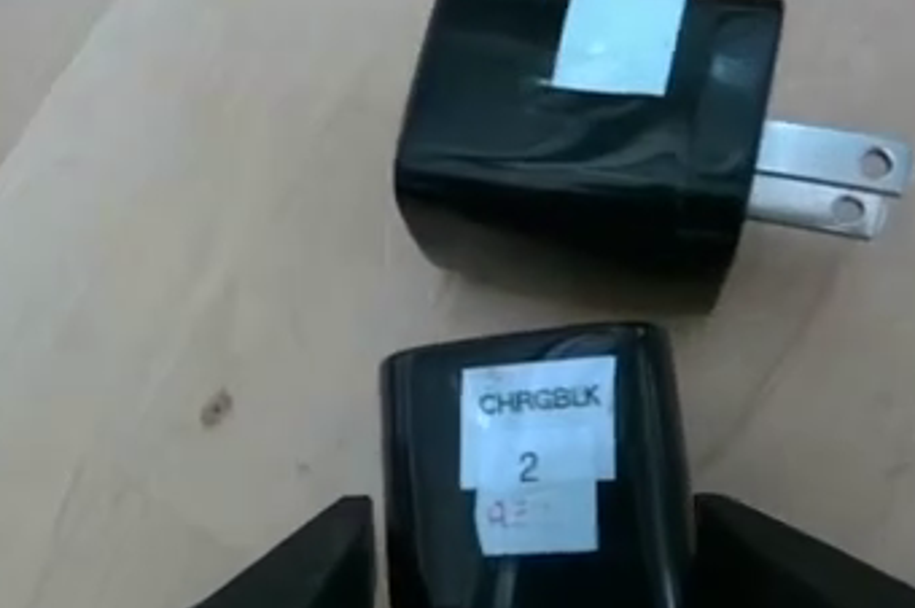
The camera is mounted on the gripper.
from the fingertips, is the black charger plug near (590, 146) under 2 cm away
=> No
